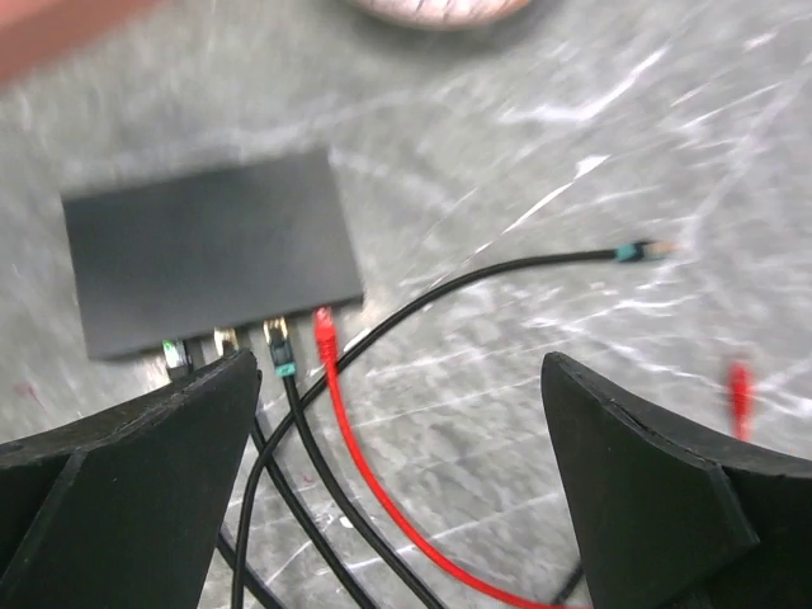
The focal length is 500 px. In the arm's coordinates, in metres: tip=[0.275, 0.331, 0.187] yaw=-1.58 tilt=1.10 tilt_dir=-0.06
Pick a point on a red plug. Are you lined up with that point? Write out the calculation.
Red plug: pixel (740, 373)
Spot straight below the gripper: (379, 391)
Gap right in the picture ≈ 0.253 m
Gap up in the picture ≈ 0.015 m
Picture right, in the arm's axes = (cos(yaw), sin(yaw)) = (cos(-1.58), sin(-1.58)) = (-0.009, -1.000)
Picture up, in the arm's axes = (-sin(yaw), cos(yaw)) = (1.000, -0.009)
Move = gap right * picture right + gap up * picture up = 0.253 * (-0.009, -1.000) + 0.015 * (1.000, -0.009) = (0.013, -0.253) m
New position = tip + move = (0.275, 0.331) + (0.013, -0.253) = (0.288, 0.078) m
Length of the move = sqrt(0.013^2 + (-0.253)^2) = 0.253 m
Lined up (within 0.02 m)? 0.253 >= 0.02, so no
